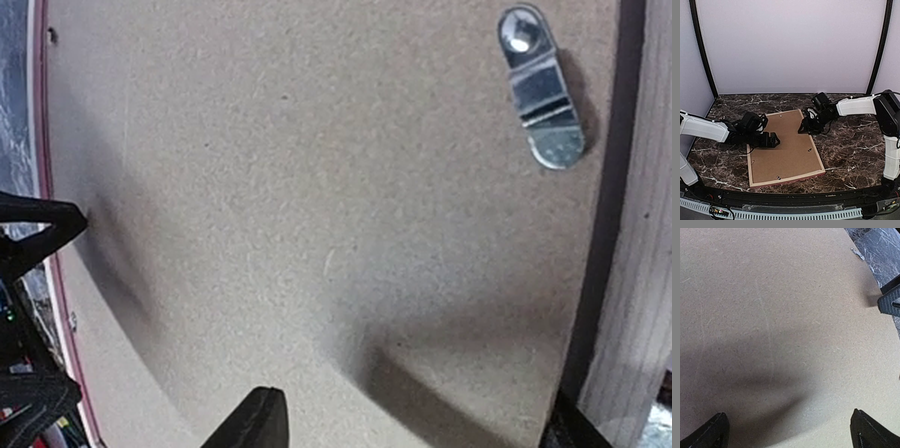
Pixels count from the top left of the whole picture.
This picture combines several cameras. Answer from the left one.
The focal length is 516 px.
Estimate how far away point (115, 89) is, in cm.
18.2
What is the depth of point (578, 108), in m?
0.074
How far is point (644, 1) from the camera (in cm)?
6.9
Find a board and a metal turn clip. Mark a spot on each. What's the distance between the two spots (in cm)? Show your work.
Board: pixel (313, 89), depth ≈ 10.8 cm
Metal turn clip: pixel (541, 106), depth ≈ 7.7 cm
Difference in the image plane ≈ 4.1 cm
Depth difference = 10.8 - 7.7 = 3.1 cm
Distance = √(difference in the image plane² + depth difference²) = √(4.1² + 3.1²) = 5.1 cm
